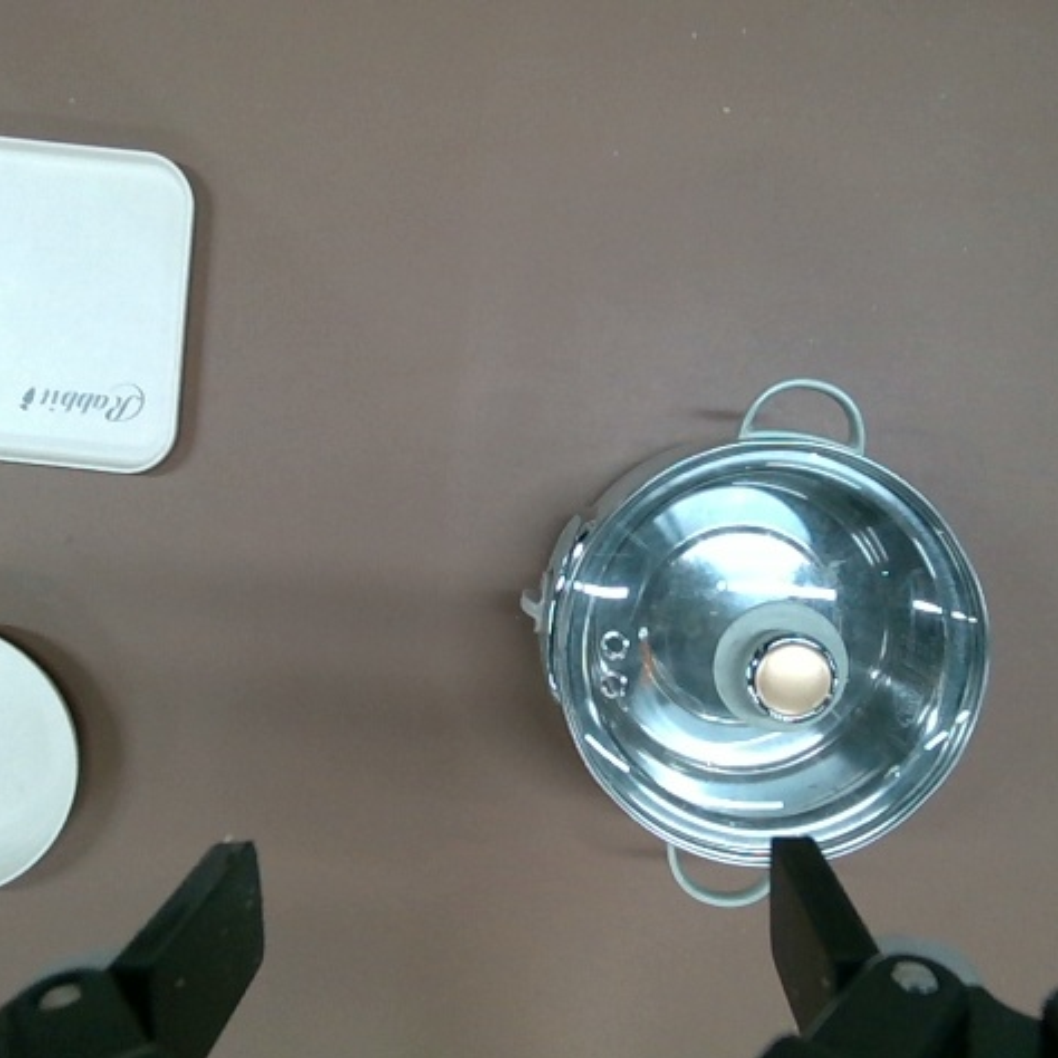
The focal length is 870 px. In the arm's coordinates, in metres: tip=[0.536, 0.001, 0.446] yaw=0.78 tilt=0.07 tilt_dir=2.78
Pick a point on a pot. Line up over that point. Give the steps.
Pot: pixel (762, 623)
Where the gripper would land: (565, 616)
Gap right in the picture ≈ 0.101 m
Gap up in the picture ≈ 0.001 m
Picture right, in the arm's axes = (cos(yaw), sin(yaw)) = (cos(0.78), sin(0.78)) = (0.711, 0.703)
Picture up, in the arm's axes = (-sin(yaw), cos(yaw)) = (-0.703, 0.711)
Move = gap right × picture right + gap up × picture up = 0.101 × (0.711, 0.703) + 0.001 × (-0.703, 0.711) = (0.071, 0.072) m
Target = tip + move = (0.536, 0.001) + (0.071, 0.072) = (0.607, 0.073) m
Length of the move = √(0.071² + 0.072²) = 0.101 m
Lined up already (within 0.02 m)? 0.101 ≥ 0.02, so no
